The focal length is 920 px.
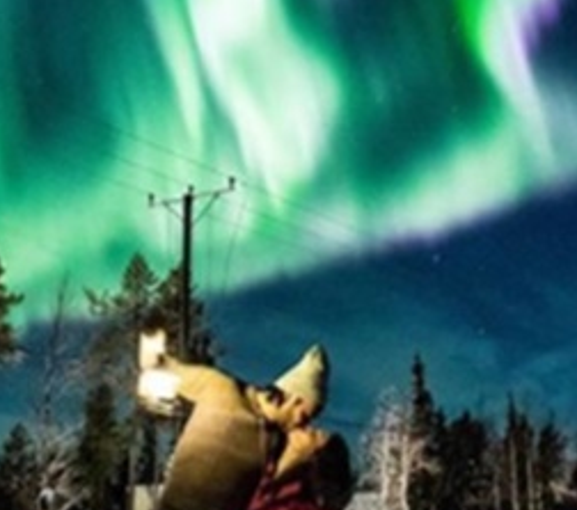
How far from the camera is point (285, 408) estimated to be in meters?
3.95

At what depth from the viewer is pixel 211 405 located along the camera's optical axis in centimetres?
392

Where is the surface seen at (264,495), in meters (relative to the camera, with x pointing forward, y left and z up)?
(3.73, 0.09, -0.98)

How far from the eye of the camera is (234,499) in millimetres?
3724

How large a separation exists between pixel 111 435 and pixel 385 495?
63.8ft

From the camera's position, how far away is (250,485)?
376 cm

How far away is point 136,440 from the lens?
1661 inches

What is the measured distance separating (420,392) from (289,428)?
75.2m

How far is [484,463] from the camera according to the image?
7778 centimetres

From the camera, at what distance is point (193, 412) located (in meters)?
3.96

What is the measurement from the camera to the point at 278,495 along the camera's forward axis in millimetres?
3714

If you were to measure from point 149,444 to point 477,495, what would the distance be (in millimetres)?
45028

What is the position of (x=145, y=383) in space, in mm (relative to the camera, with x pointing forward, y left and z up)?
(4251, 654, -595)

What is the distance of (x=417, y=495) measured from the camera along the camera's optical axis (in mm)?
68917

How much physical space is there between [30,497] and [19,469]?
68.3 feet

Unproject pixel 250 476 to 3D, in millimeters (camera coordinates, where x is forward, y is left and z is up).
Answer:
(3770, 151, -914)
